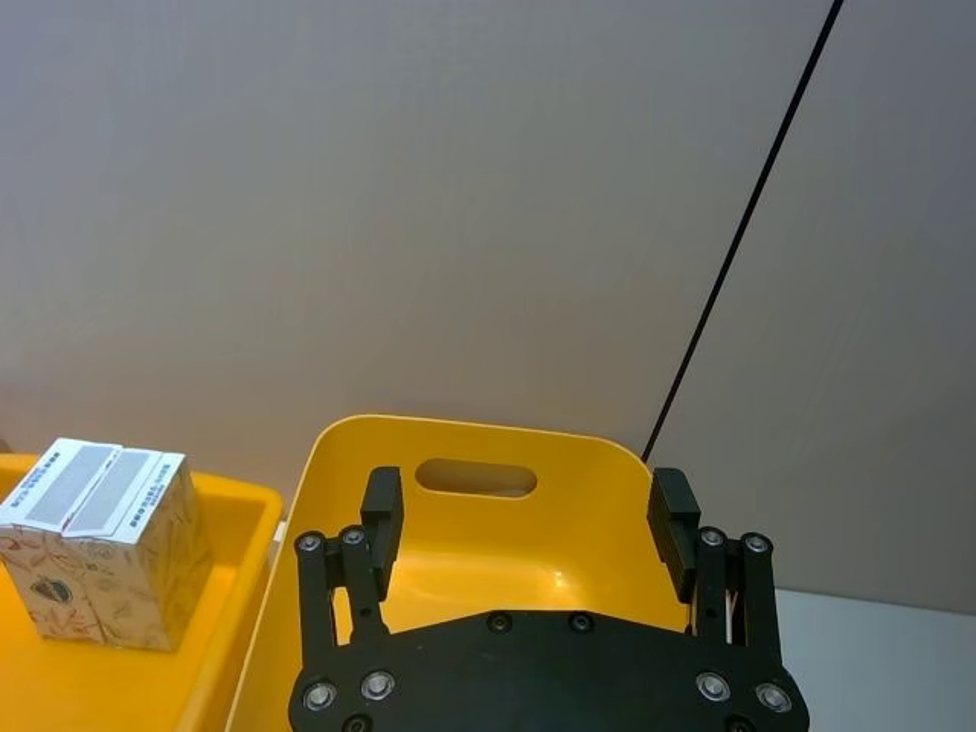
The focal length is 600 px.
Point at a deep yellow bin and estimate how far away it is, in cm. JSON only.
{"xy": [568, 545], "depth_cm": 42.9}
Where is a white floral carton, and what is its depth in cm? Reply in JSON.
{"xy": [38, 507], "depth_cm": 28.9}
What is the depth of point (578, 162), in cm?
28.7
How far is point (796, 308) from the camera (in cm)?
32.8
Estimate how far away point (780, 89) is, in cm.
26.5
